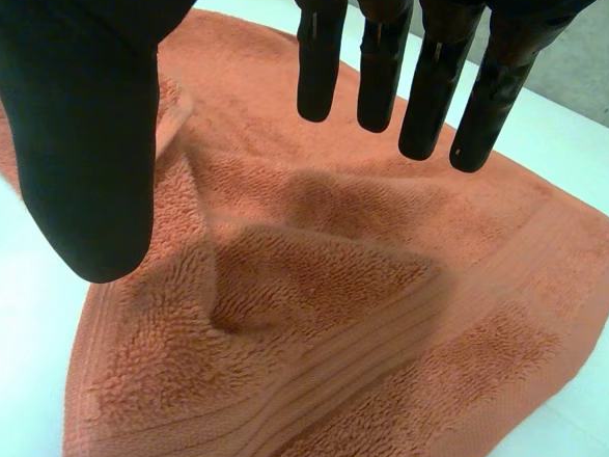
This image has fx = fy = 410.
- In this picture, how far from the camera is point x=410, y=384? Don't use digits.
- seventeen centimetres
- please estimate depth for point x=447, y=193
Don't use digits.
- twenty-eight centimetres
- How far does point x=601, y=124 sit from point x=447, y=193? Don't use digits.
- forty-six centimetres
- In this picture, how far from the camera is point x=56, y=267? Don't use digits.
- seventeen centimetres
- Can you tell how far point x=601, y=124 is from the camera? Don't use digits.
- fifty-seven centimetres
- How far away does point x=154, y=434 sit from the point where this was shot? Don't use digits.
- eleven centimetres
